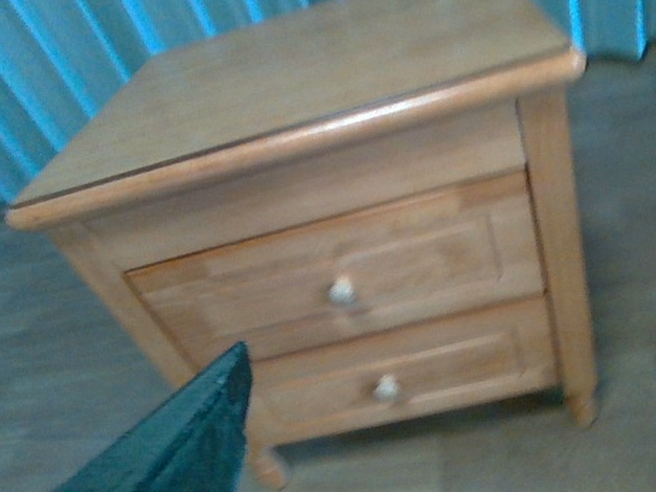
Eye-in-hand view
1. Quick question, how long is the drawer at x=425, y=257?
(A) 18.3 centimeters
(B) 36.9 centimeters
B
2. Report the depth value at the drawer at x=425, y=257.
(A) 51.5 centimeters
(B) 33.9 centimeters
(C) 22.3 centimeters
A
